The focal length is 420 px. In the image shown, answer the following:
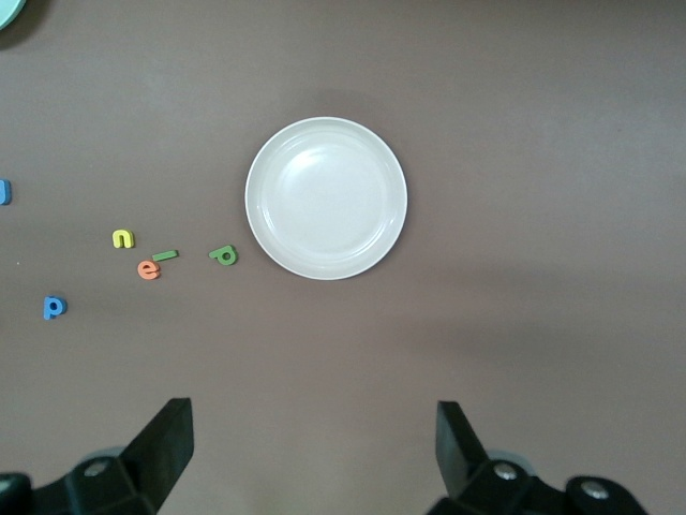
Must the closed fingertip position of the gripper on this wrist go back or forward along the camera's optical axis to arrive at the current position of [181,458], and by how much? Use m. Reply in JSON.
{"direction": "back", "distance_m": 0.022}

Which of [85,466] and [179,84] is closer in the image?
[85,466]

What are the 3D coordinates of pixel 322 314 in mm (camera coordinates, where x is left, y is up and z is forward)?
(32, -76, 566)

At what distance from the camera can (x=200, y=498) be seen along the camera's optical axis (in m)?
0.635

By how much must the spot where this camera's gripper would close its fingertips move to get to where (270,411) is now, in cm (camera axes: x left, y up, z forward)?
(9.8, -16.1, 43.6)

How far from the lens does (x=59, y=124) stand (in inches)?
20.45

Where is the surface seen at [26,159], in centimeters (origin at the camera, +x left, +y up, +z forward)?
(41.2, 12.9, 52.9)

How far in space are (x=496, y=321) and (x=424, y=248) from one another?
0.468 ft

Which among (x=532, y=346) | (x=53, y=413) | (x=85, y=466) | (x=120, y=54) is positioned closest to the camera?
(x=85, y=466)

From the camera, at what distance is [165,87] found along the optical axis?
0.507 meters

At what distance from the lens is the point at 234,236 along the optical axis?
54.6 centimetres

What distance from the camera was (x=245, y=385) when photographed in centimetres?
59.2

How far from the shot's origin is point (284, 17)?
0.487m

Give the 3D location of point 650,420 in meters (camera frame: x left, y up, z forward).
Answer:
(-0.436, -0.230, 0.588)

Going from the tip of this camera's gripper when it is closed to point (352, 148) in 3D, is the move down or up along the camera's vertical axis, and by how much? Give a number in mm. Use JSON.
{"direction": "up", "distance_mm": 196}

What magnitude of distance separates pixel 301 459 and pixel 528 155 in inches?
20.86

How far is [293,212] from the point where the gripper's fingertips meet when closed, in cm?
39.1

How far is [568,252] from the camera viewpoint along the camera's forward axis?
54.0 cm

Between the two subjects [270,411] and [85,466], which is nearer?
[85,466]

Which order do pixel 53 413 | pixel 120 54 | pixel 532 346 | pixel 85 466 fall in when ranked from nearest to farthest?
1. pixel 85 466
2. pixel 120 54
3. pixel 532 346
4. pixel 53 413

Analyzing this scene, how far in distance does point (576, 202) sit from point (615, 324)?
0.181 meters

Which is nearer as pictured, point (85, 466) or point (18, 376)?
point (85, 466)

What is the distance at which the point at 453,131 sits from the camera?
20.12 inches

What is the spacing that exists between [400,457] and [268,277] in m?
0.331

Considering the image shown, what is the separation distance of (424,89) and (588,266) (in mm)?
314

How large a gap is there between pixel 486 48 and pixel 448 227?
0.714ft

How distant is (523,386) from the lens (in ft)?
1.909
